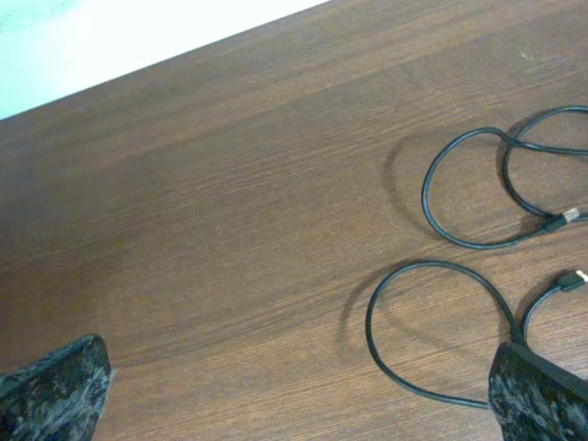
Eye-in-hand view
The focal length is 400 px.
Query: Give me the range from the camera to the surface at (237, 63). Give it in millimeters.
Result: 561 mm
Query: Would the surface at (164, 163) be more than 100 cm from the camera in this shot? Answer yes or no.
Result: no
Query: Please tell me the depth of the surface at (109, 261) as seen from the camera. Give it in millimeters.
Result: 489 mm
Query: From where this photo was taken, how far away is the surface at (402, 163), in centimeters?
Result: 45.1 cm
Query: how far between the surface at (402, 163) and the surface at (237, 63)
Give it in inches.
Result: 11.0 in
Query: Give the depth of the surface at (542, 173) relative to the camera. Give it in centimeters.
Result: 41.2 cm
